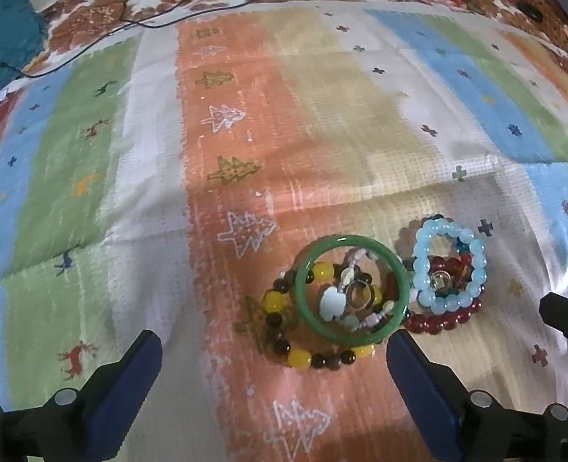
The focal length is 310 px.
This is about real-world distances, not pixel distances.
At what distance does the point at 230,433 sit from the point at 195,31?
48.0cm

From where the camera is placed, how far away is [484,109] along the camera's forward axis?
30.5 centimetres

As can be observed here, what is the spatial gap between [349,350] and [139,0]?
0.71 m

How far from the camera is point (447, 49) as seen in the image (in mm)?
382

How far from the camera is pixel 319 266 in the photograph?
20.7cm

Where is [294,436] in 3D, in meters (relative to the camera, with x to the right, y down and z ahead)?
(0.007, 0.117, 0.152)

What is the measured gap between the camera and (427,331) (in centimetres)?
18.6

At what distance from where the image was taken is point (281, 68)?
1.065ft

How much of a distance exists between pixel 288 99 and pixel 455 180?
176 mm

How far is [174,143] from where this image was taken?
26.7 centimetres

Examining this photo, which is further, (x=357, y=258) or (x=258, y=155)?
(x=258, y=155)

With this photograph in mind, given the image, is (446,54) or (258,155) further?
(446,54)

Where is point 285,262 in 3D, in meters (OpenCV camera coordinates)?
(0.001, 0.021, 0.210)

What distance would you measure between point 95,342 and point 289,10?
0.52 m

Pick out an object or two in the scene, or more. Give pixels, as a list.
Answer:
- dark-red beaded bracelet [440, 323]
- yellow-and-brown beaded bracelet [295, 357]
- rigid green jade-like bangle [351, 290]
- pale-blue beaded bracelet [447, 266]

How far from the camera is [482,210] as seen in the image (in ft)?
0.75

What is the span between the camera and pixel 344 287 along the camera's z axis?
7.83 inches

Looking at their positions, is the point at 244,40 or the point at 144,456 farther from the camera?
the point at 244,40
